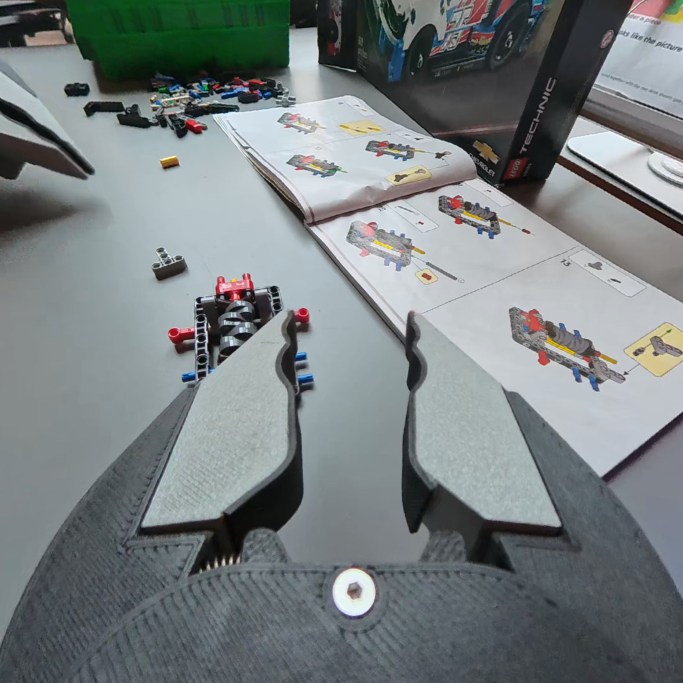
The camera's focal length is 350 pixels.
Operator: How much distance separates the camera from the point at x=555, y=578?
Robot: 5.3 centimeters
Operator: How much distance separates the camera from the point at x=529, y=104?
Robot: 30.1 centimeters
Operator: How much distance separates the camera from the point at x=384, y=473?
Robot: 17.8 centimeters
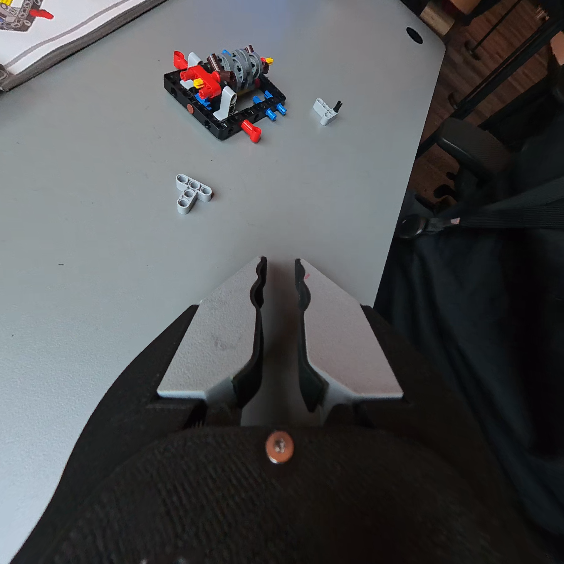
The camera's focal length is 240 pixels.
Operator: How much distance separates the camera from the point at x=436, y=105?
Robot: 186.1 centimeters
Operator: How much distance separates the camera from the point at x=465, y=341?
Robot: 21.4 centimeters
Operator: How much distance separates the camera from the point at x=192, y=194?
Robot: 15.4 centimeters
